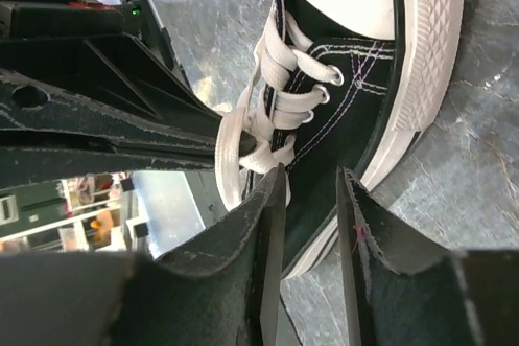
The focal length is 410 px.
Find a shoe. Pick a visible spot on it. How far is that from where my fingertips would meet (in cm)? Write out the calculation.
Where the fingertips would meet: at (311, 178), depth ~ 14.9 cm
Shoe: at (354, 56), depth ~ 14.9 cm
Forward = object depth - fingertip depth = 14.9 - 14.9 = 0.0 cm
Right of the fingertips ~ 1.6 cm
Down from the fingertips ~ -4.4 cm
Total distance = sqrt(forward**2 + right**2 + down**2) = sqrt(0.0**2 + 1.6**2 + (-4.4)**2) = 4.7 cm
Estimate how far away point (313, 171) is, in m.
0.20
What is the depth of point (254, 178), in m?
0.18
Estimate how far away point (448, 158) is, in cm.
16.9
